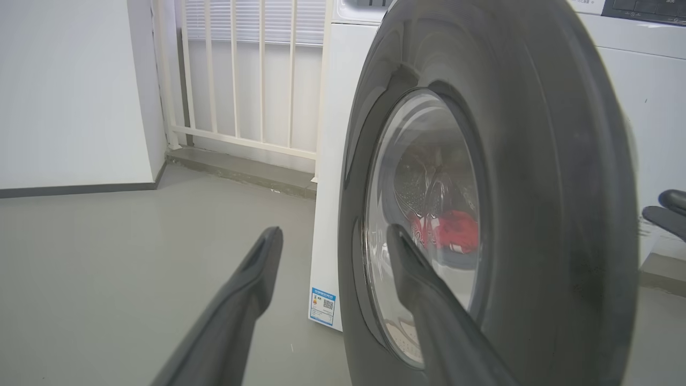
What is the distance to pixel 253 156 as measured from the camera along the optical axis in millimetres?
1750

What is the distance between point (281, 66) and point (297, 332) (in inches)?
52.21

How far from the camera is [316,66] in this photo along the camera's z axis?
1.353 meters

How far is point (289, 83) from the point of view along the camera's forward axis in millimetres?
1422

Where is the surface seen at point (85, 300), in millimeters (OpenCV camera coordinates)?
(-749, 271, 728)

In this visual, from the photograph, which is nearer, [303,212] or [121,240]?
[121,240]

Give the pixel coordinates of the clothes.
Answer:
[453, 232]

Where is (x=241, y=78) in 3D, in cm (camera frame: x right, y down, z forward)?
(-58.6, -74.9, 150.2)

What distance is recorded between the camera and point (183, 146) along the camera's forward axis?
1881 mm

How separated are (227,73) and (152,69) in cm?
41.4

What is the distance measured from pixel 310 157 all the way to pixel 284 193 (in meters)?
0.267

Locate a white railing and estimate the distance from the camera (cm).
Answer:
[235,80], 148.7 cm

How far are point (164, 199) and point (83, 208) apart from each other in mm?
338

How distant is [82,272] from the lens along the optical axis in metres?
0.828

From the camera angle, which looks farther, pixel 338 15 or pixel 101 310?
pixel 101 310

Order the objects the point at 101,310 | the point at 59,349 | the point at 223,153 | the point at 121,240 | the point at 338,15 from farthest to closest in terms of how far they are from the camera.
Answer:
the point at 223,153 > the point at 121,240 > the point at 101,310 > the point at 59,349 > the point at 338,15

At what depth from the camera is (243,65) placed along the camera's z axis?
147.1 centimetres

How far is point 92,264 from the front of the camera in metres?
0.864

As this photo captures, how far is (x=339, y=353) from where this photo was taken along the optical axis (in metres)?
0.669
